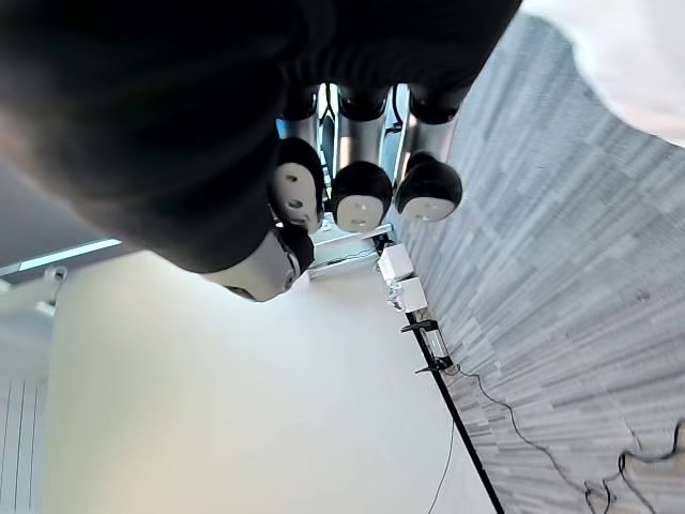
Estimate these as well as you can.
**Which is nearest the camera out of the point at [401, 62] and the point at [347, 167]?**
I'd say the point at [401, 62].

**Could you estimate how far the point at [56, 185] is from the camera? Answer in centimetres.**
Roughly 4.8 centimeters.

**How far is the point at [351, 166] away from the point at [348, 150]? Answer in centimetres.**
I get 0.5 centimeters.

**distance from camera to the point at [232, 258]? Answer in centimetres.**
I'd say 7.2 centimeters.

